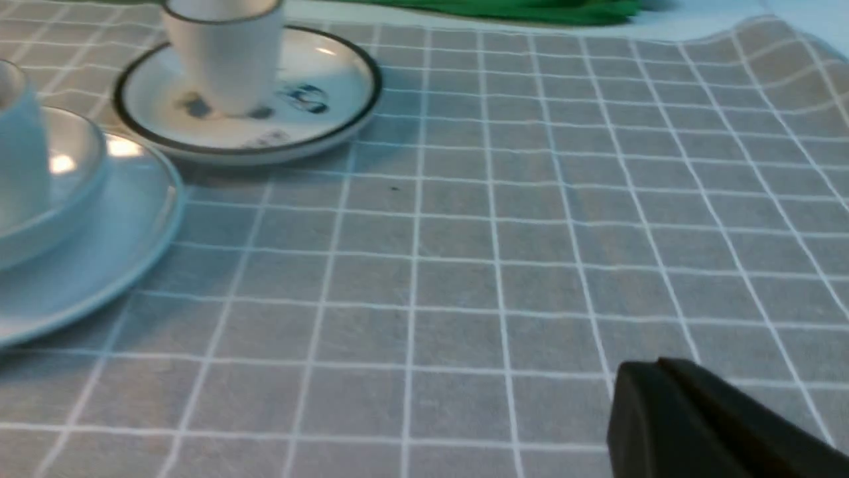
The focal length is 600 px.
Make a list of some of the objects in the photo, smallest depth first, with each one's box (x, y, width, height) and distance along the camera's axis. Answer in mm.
- white cup: [0, 60, 50, 173], 297 mm
- white bowl: [0, 108, 108, 162], 327 mm
- white plate with black rim: [0, 134, 185, 214], 343 mm
- white cup: [163, 0, 120, 116], 386 mm
- white plate with black rim: [113, 27, 270, 139], 475 mm

